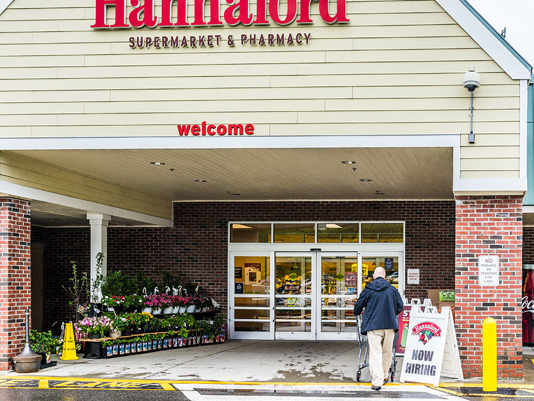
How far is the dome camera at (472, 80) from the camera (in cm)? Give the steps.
Endpoints: (471, 66), (471, 92)
Physical span ≈ 37.5 cm
Apparent span = 92 - 66 = 26 px
Focal length ≈ 790 px
Depth = focal length · physical span / apparent span = 790 · 37.5 / 26 = 1139.4 cm
